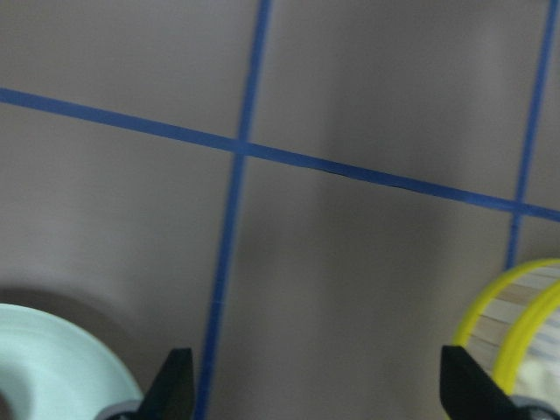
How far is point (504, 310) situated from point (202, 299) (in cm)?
23.6

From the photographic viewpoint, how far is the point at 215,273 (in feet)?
0.996

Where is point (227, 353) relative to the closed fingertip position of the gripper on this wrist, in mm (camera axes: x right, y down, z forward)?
(-54, 50, 145)

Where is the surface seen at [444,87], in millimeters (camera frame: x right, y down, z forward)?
(134, -102, 338)

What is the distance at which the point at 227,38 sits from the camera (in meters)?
0.305

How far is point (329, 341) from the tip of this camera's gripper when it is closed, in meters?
0.168

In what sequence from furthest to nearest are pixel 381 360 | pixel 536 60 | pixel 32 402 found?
pixel 536 60 → pixel 381 360 → pixel 32 402

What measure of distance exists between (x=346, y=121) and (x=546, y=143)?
0.186 m

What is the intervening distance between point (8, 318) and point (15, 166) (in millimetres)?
102

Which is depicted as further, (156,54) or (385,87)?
(385,87)

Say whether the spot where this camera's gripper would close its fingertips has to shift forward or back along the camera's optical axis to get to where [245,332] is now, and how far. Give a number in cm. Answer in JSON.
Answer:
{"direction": "forward", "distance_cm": 14.7}

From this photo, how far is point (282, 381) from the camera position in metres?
0.313

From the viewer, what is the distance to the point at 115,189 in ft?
0.954

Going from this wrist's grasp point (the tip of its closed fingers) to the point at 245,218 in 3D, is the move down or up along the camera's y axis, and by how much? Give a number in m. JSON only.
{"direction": "up", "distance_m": 0.052}

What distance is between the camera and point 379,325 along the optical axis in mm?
328

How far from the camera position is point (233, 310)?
0.306 m

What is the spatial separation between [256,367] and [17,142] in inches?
9.28

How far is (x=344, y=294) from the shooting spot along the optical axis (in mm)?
322

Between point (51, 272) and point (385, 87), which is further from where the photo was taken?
point (385, 87)

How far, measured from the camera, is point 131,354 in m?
0.292

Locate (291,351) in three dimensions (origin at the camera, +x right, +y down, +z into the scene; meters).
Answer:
(0.006, 0.110, 0.314)

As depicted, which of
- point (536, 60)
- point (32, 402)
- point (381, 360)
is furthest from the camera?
point (536, 60)

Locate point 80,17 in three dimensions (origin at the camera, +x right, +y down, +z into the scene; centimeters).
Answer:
(-14.5, -13.6, 28.6)

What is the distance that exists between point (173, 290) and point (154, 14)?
0.202m

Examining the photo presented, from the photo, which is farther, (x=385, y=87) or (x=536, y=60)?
(x=536, y=60)

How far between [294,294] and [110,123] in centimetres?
18.6

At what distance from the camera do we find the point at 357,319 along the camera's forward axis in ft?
1.064
